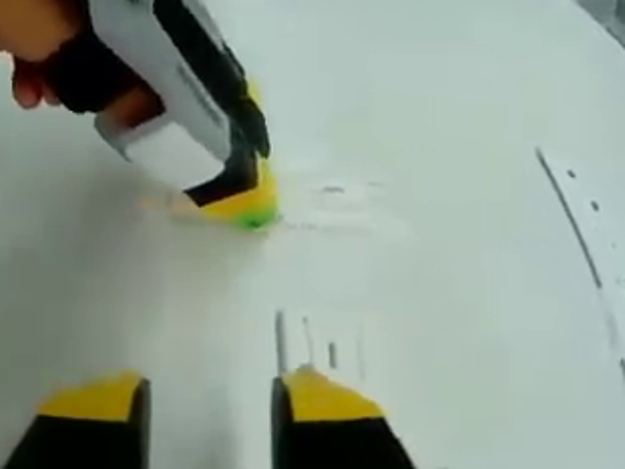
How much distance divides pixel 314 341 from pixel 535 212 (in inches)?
7.59

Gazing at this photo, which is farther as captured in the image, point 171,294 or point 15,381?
point 171,294

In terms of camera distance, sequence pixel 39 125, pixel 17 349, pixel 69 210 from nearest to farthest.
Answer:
pixel 17 349, pixel 69 210, pixel 39 125

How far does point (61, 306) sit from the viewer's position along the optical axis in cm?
15.8

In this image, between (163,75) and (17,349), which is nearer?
(163,75)

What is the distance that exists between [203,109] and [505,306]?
194 millimetres

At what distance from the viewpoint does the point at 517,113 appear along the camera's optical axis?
1.147ft

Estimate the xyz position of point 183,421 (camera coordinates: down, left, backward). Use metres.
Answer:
(0.075, 0.046, -0.150)

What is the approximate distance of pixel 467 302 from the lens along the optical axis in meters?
0.218

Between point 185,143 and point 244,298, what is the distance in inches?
3.43

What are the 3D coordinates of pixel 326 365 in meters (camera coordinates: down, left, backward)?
(0.057, -0.008, -0.180)

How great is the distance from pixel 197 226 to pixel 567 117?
15.53 inches

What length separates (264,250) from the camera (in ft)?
0.668

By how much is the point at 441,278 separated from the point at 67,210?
0.197 metres

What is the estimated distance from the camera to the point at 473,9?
19.40 inches

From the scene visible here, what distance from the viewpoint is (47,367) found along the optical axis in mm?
143

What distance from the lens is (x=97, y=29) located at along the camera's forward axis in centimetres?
8.2

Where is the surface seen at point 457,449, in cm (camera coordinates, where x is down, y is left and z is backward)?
(9.9, -7.2, -17.2)

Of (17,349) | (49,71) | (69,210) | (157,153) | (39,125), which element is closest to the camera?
(49,71)

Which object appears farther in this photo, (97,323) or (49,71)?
(97,323)

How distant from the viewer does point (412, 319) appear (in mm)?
204

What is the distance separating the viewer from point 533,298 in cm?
23.2

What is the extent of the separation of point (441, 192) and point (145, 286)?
7.16 inches
